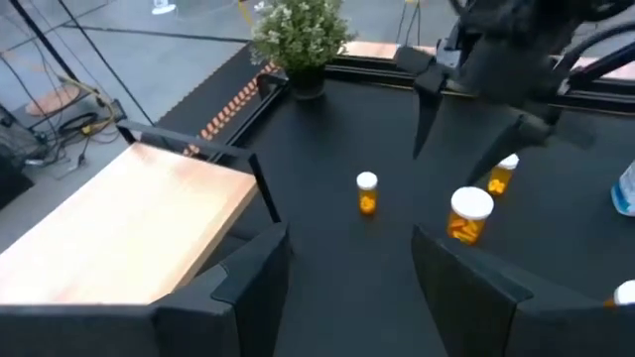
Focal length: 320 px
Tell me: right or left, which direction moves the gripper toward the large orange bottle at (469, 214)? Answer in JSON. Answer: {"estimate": "right"}
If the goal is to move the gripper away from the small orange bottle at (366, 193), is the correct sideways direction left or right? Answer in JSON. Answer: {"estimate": "left"}
